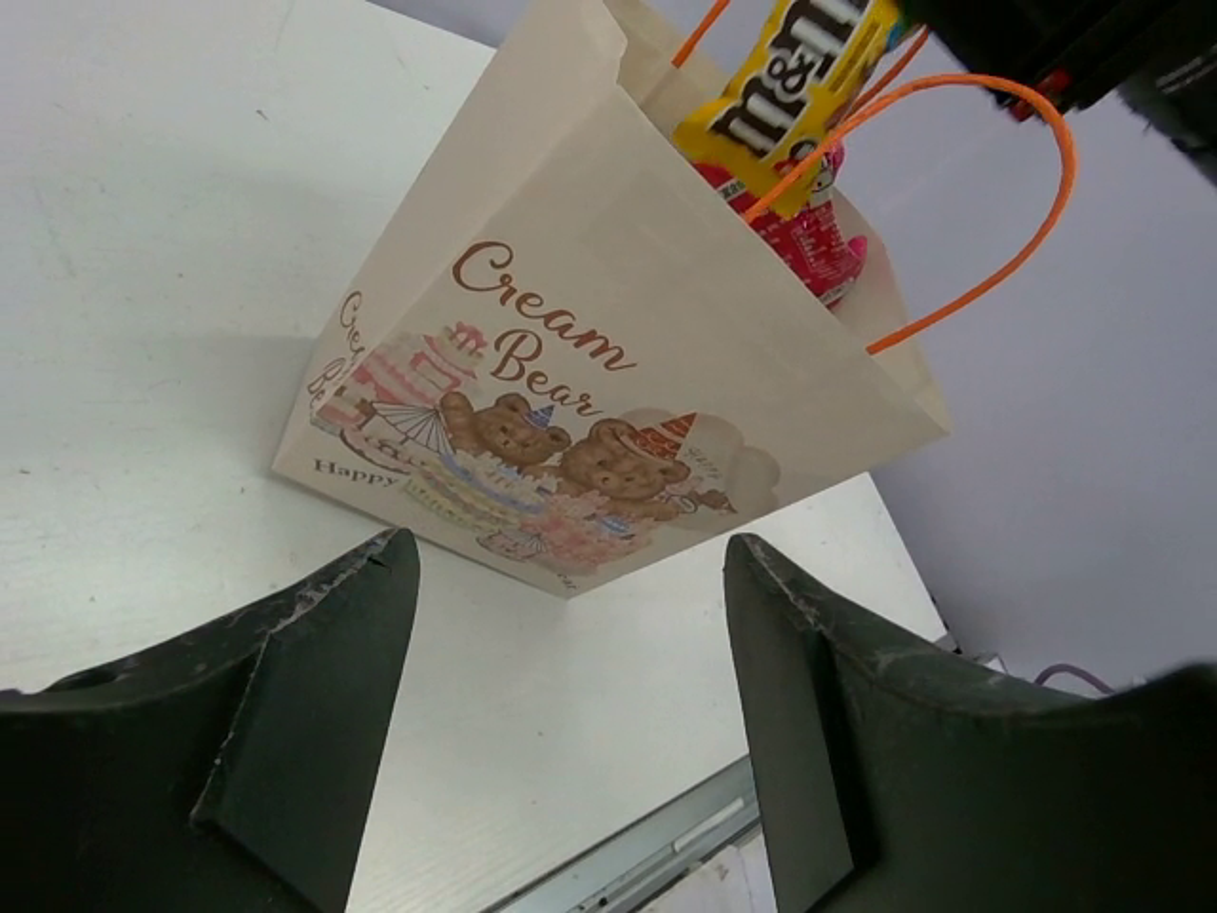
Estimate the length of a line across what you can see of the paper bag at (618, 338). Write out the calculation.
Physical size ≈ 24.8 cm
Edges: (404, 202), (841, 479)
Size in the image = √((841 - 404)² + (479 - 202)²) = 517 px
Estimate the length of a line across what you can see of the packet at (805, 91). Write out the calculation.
Physical size ≈ 4.3 cm
Edges: (753, 50), (839, 119)
Size in the image = √((839 - 753)² + (119 - 50)²) = 110 px
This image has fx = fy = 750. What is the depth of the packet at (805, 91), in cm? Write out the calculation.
Depth = focal length · physical size / size in the image = 750 · 4.3 / 110 = 29.3 cm
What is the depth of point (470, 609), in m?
0.450
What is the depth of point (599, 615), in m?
0.508
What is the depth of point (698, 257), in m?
0.260
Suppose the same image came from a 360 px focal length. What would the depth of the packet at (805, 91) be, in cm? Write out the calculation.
Depth = focal length · physical size / size in the image = 360 · 4.3 / 110 = 14.1 cm
